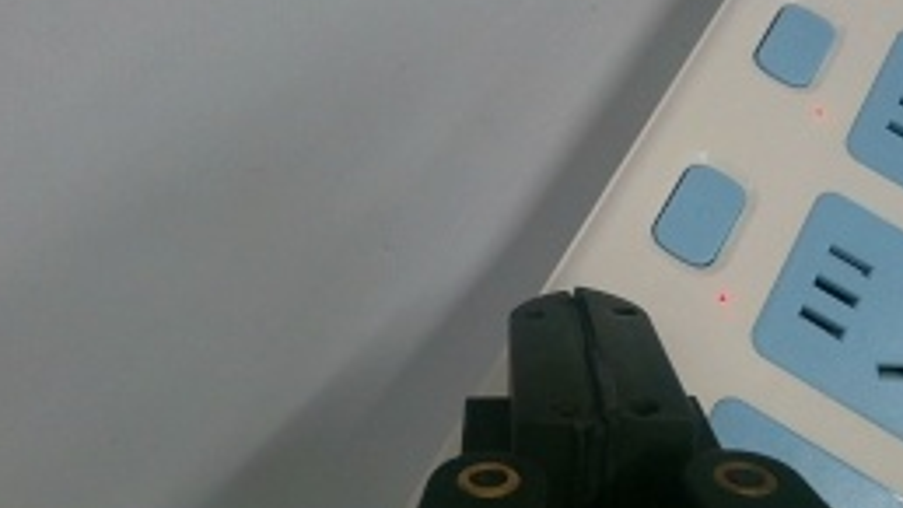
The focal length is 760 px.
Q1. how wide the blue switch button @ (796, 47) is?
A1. 11 mm

